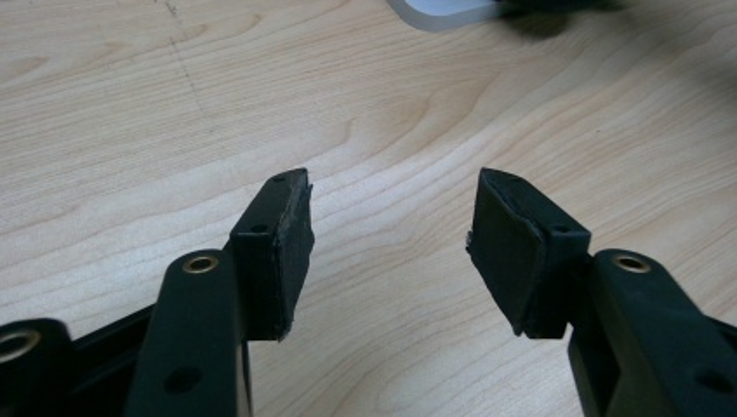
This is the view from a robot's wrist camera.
how far away is the spot at (113, 146) from the camera in this shot
It's roughly 17.7 centimetres from the lens.
Who is nearer to the camera, the spot at (631, 266) or the spot at (84, 172)?
the spot at (631, 266)
What's the as-the-crow-flies distance from the spot at (631, 266) to the spot at (325, 169)?
They're about 14.1 centimetres apart.
